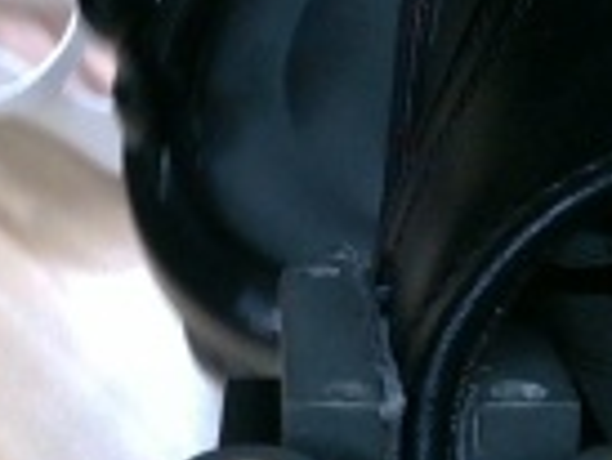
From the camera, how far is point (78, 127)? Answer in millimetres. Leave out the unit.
325
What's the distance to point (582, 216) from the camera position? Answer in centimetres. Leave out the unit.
7.8
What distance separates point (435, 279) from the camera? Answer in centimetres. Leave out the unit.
8.7
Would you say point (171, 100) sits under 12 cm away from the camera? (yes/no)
No.
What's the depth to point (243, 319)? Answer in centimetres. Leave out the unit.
19.4
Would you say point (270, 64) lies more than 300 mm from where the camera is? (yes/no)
No.
